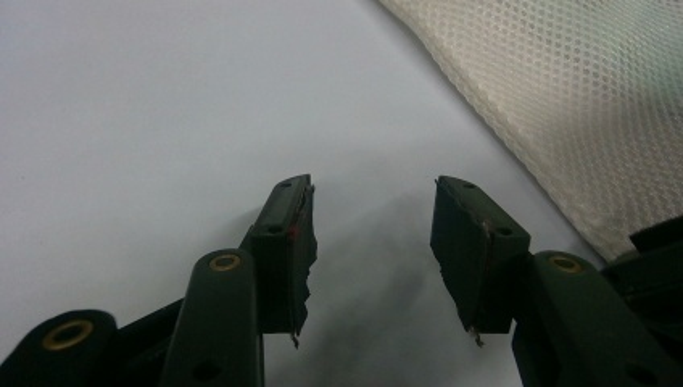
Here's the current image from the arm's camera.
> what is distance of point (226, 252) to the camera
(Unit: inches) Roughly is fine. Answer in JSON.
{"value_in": 3}
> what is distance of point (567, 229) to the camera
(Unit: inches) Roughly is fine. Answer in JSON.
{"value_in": 5}
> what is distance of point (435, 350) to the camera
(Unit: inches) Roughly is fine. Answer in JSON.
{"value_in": 4}
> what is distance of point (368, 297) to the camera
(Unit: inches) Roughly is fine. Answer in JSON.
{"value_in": 4}
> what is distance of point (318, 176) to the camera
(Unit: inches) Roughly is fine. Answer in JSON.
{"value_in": 5}
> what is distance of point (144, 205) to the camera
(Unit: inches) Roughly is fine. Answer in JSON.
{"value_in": 5}
